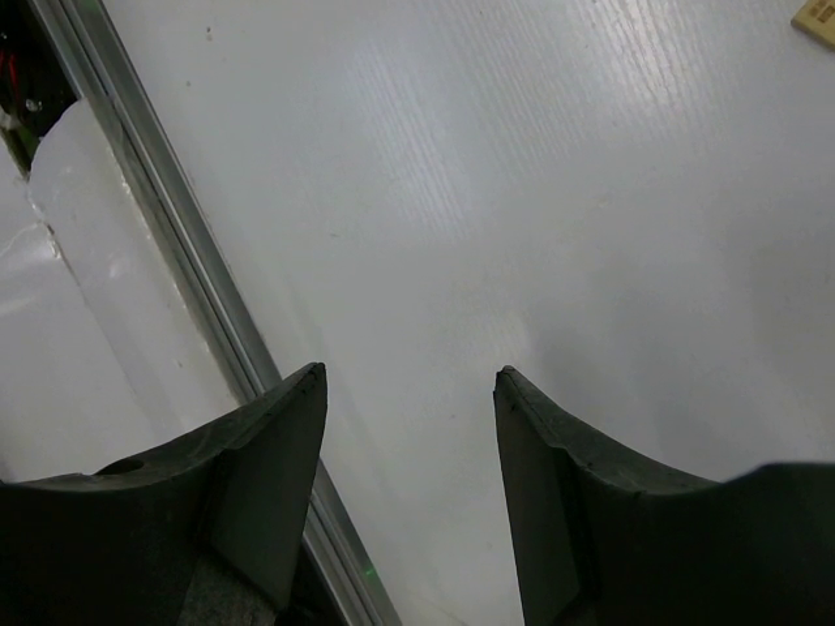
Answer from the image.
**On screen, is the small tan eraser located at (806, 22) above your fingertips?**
Yep.

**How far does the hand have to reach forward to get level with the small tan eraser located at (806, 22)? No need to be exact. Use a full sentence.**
The remaining forward travel before the fingers are even with the small tan eraser located at (806, 22) is 5 inches.

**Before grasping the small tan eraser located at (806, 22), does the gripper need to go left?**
nope

